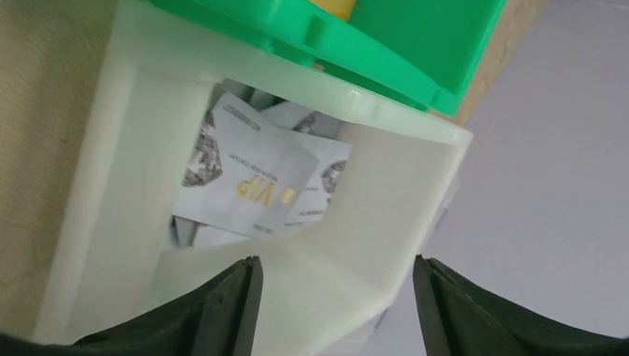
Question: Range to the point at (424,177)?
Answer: Somewhere near 23.4 cm.

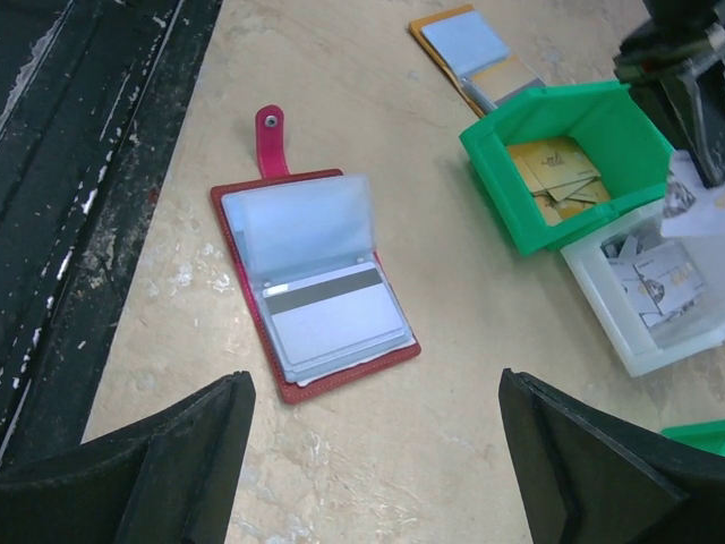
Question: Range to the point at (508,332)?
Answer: Somewhere near 39.3 cm.

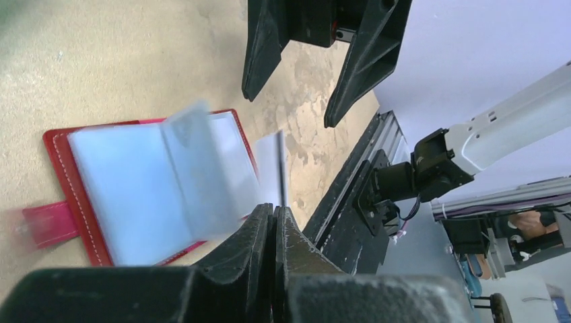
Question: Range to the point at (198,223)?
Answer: Somewhere near 21.8 cm.

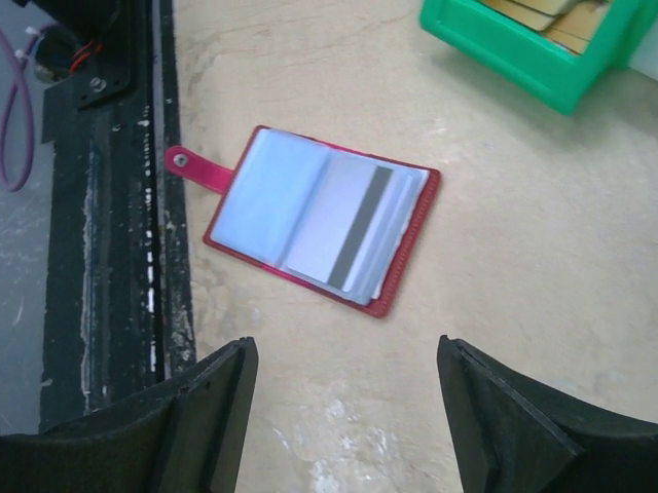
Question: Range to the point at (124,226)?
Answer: Somewhere near 39.1 cm.

